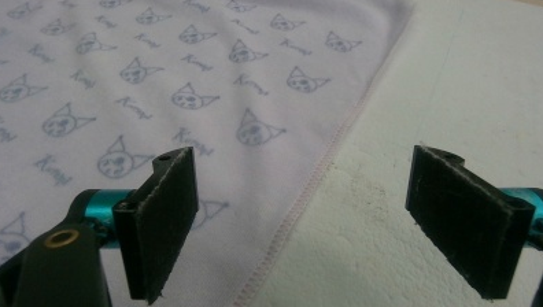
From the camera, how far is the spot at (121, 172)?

That's 0.162 m.

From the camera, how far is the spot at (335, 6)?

That's 0.283 m.

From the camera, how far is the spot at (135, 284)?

That's 0.068 m.

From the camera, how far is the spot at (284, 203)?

That's 0.152 m.

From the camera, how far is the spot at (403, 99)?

That's 0.202 m.

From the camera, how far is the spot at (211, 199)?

That's 0.152 m.

